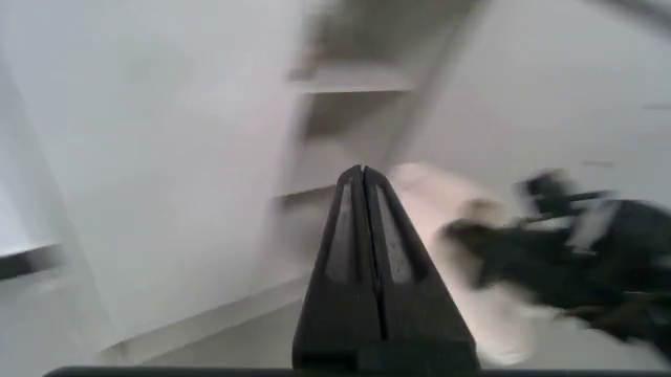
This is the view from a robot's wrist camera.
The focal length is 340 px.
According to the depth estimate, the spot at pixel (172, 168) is 22 centimeters from the camera.
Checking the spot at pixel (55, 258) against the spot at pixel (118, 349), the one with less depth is the spot at pixel (55, 258).
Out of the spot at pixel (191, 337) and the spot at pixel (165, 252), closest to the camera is the spot at pixel (165, 252).
